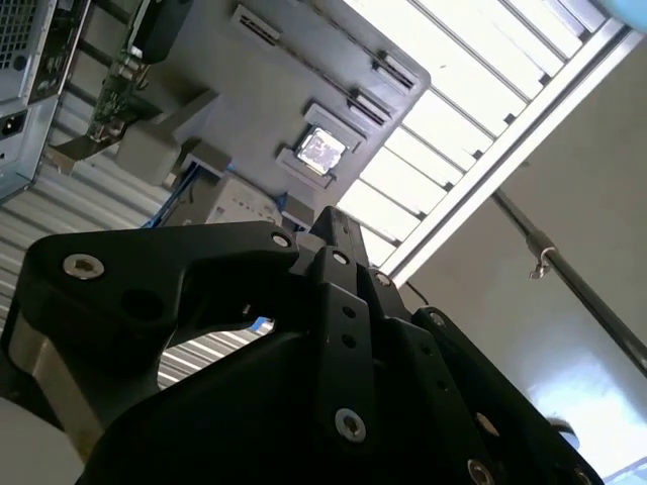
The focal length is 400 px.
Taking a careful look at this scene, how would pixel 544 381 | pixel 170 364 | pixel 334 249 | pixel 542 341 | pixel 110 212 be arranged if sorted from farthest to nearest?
pixel 544 381 → pixel 542 341 → pixel 170 364 → pixel 110 212 → pixel 334 249

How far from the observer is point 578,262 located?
1.399m

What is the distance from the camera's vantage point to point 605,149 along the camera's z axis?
1182 mm

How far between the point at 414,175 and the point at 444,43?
0.379ft

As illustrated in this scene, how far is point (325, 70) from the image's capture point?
32.8 centimetres

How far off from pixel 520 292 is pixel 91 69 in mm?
1500

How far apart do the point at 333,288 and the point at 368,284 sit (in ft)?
0.078

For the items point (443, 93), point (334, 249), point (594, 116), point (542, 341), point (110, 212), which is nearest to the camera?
point (334, 249)

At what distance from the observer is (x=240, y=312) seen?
0.104 meters

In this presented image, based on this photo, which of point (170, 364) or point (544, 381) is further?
point (544, 381)

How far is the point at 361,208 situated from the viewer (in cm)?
40.4

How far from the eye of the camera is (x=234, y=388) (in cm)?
6.9

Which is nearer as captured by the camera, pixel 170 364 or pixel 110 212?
pixel 110 212

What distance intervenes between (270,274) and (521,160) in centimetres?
34.7

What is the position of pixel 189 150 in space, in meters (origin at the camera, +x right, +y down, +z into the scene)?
(-0.122, -0.084, 0.366)

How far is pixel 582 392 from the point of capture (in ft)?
5.832

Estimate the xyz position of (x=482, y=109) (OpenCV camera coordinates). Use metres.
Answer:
(0.142, -0.117, 0.352)

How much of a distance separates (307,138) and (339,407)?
0.309m

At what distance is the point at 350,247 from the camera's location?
0.135 metres

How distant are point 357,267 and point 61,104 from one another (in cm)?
35.8

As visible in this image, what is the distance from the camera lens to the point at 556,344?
1.615m

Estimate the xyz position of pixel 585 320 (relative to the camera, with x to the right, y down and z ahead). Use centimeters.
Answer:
(103.0, 30.9, 154.9)

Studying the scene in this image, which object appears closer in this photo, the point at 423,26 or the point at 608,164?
the point at 423,26
